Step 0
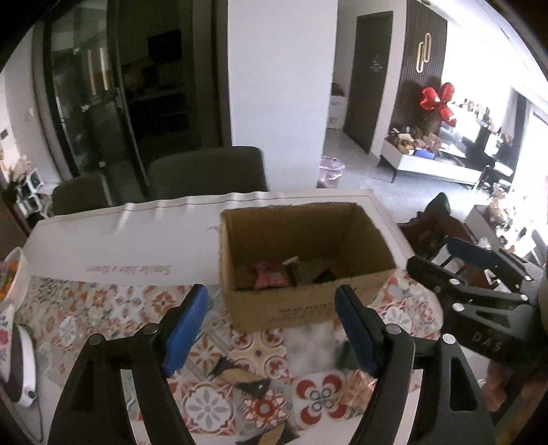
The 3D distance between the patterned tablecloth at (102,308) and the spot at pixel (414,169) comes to 2.668 m.
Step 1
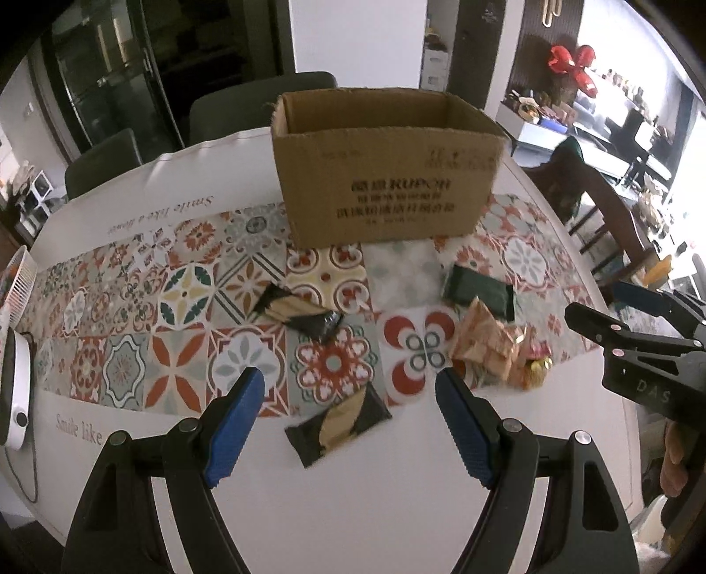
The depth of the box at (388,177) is 0.235 m.
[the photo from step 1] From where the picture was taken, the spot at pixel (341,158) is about 0.212 m away.
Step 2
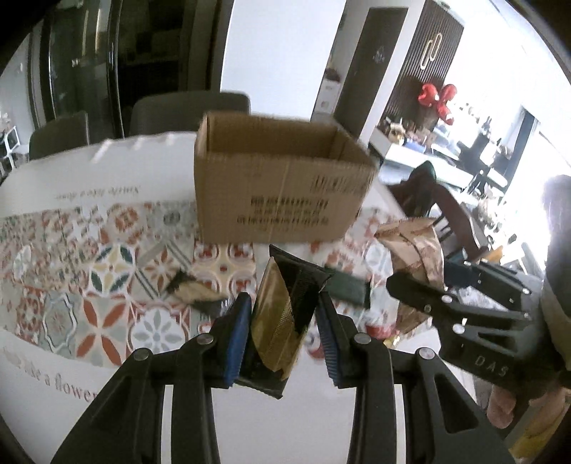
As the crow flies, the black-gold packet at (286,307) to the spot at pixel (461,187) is 3.816 m.
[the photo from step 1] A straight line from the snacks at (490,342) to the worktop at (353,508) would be 0.196 m long.
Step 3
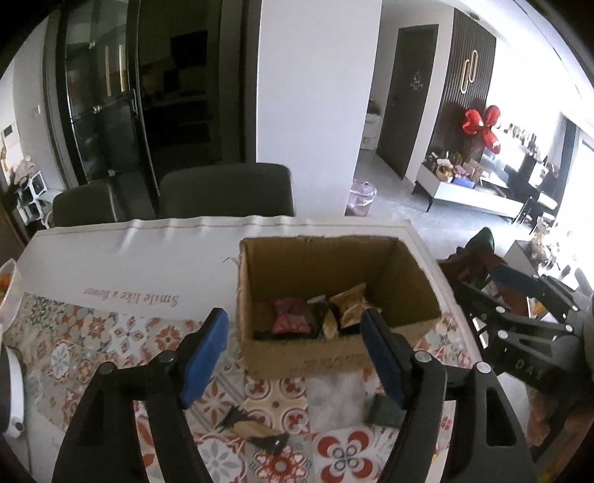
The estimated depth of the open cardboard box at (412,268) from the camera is 0.289 m.
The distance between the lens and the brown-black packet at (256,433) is 0.233 m.
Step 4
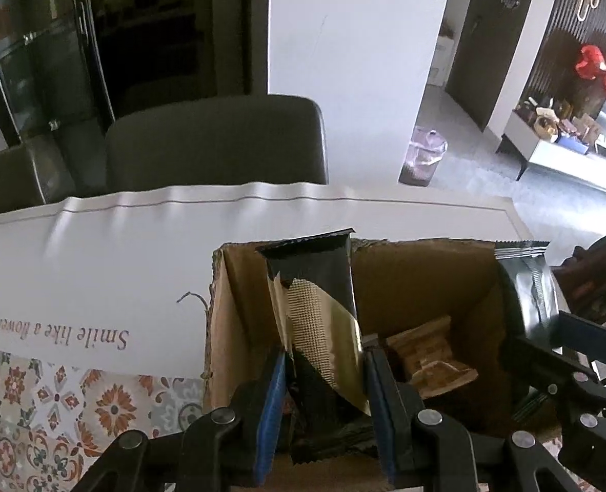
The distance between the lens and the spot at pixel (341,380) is 0.107 m.
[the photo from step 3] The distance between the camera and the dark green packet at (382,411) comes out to 0.258 m.
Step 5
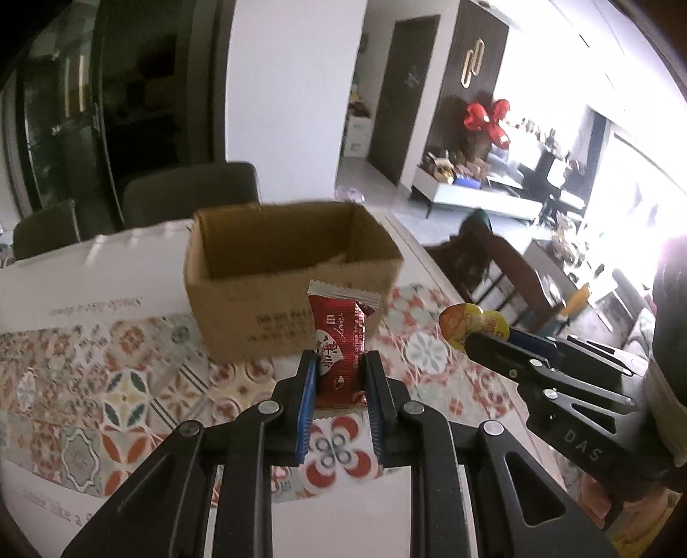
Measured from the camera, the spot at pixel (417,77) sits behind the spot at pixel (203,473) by 1.931 m.
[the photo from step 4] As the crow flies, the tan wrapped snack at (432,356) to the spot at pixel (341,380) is 0.189 m.
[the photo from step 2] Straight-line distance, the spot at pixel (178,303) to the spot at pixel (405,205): 0.718 m.
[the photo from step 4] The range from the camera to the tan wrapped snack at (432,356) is 0.256 m.
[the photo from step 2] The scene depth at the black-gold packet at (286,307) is 0.109 m.
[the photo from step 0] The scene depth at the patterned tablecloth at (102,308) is 0.329 m.
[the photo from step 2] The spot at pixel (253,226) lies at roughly 0.297 m from the camera.
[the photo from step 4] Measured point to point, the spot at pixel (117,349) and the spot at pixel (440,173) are 1.910 m apart.
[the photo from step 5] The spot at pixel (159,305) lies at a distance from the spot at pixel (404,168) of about 2.741 m.
